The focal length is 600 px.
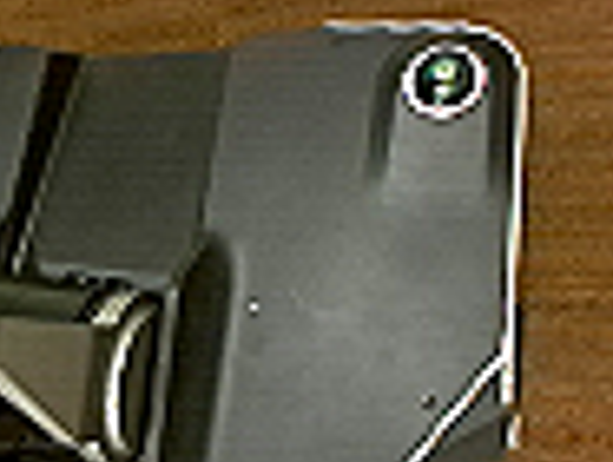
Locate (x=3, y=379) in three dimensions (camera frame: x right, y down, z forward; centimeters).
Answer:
(-16.3, 8.1, 30.1)

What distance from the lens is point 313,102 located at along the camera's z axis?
484mm

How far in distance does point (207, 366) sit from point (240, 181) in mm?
147

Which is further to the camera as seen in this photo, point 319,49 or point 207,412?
point 319,49

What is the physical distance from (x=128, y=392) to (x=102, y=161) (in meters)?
0.256

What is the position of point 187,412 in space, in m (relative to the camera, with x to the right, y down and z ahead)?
(-0.087, 0.133, 0.426)

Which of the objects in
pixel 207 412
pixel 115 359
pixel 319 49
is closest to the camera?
pixel 115 359

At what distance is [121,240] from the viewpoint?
0.511 meters

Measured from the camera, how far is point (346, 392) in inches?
16.58

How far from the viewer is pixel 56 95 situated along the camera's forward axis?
0.564 m

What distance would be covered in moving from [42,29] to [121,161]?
0.826 feet

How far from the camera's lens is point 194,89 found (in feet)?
1.834

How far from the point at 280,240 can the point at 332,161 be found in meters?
0.074

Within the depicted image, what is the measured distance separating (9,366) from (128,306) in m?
0.094

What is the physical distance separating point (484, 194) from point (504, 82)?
3.39 inches

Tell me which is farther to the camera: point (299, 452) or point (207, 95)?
point (207, 95)

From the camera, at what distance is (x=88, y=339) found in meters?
0.349

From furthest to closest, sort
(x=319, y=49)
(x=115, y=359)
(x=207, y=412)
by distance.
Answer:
(x=319, y=49) > (x=207, y=412) > (x=115, y=359)

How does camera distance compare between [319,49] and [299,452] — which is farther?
[319,49]

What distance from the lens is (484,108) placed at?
1.503 ft

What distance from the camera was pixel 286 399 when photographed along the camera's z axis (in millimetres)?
424

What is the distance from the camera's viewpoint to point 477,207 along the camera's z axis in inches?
17.45

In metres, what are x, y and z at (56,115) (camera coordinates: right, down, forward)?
(-0.248, -0.115, 0.564)
